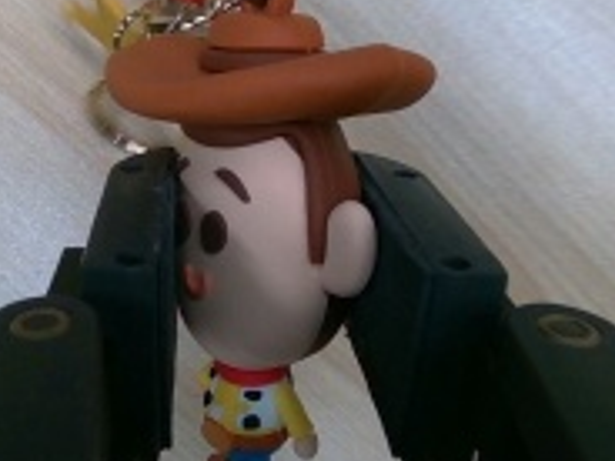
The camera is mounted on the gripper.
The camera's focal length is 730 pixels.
Q: Identify the one closer to the camera: the spot at (409, 158) or the spot at (279, 25).
A. the spot at (409, 158)
B. the spot at (279, 25)
A: B. the spot at (279, 25)
Q: How far off is the spot at (399, 238) from whoever took this picture?
A. 8.7 centimetres
B. 5.5 centimetres
C. 13.7 centimetres
A: A. 8.7 centimetres
Q: Of the spot at (376, 68) and the spot at (556, 232), which has the smaller depth?
A. the spot at (556, 232)
B. the spot at (376, 68)
A: B. the spot at (376, 68)
Q: Pick the farther one: the spot at (389, 242) or the spot at (513, 18).
A. the spot at (389, 242)
B. the spot at (513, 18)
A: B. the spot at (513, 18)
Q: Checking: how far is the spot at (389, 242) from the spot at (513, 18)?
A. 9.4 centimetres
B. 15.8 centimetres
C. 5.6 centimetres
A: A. 9.4 centimetres
Q: What is the true 3D distance from the spot at (409, 158) to the spot at (279, 25)?
A. 16.2 centimetres
B. 7.7 centimetres
C. 71.8 centimetres
D. 34.1 centimetres
A: B. 7.7 centimetres
